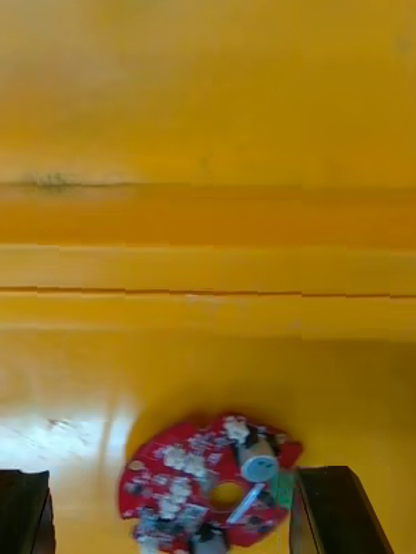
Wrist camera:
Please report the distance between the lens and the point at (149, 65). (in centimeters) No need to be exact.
21 centimeters.
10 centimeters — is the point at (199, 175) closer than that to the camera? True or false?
False.
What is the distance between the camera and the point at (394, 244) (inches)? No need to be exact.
7 inches.
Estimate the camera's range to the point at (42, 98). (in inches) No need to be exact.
8 inches.
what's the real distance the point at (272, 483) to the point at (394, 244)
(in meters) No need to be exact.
0.15 meters.
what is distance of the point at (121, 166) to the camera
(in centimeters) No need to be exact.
22 centimeters.
